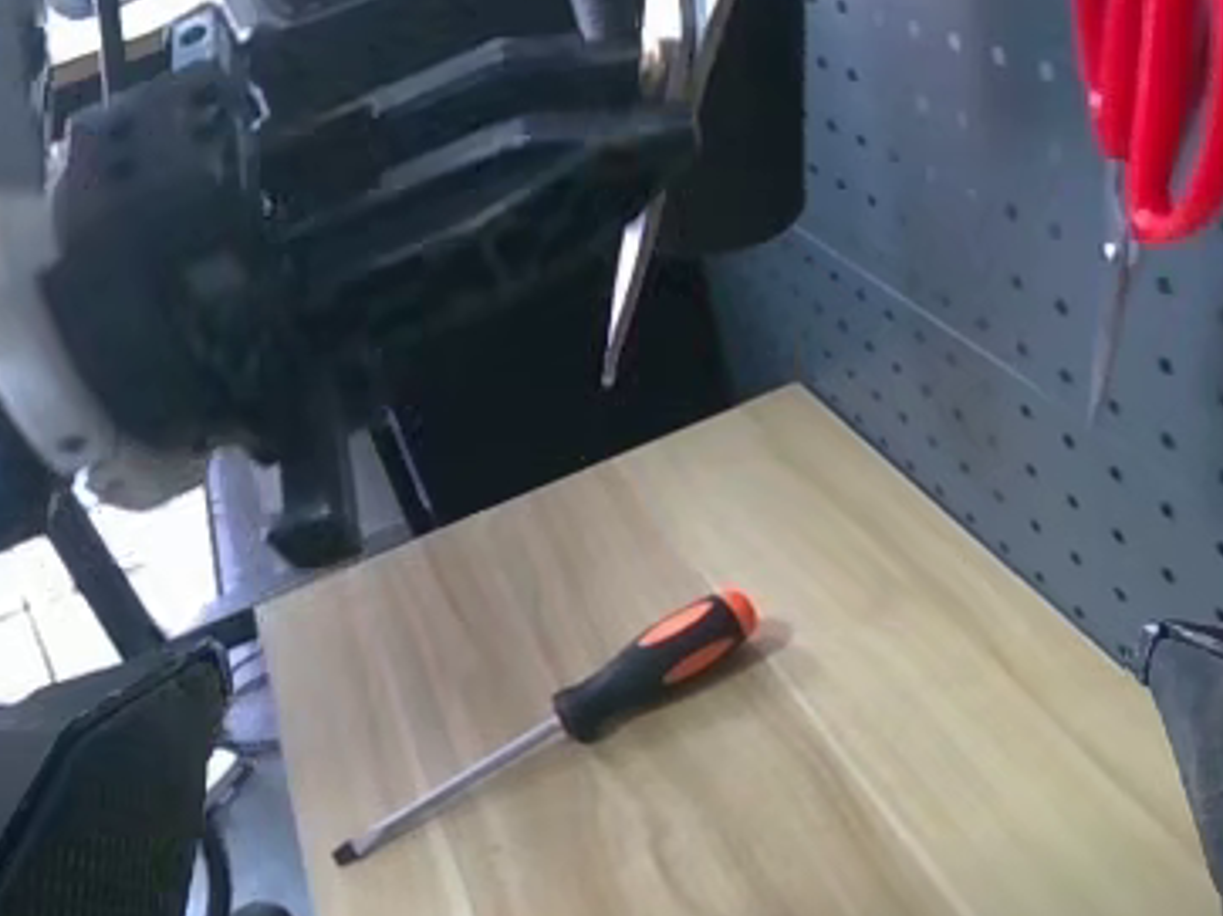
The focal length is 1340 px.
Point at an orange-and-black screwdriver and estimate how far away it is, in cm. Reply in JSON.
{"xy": [707, 633], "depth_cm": 49.7}
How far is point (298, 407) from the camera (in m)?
0.232
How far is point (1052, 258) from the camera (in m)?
0.389
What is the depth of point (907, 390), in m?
0.537
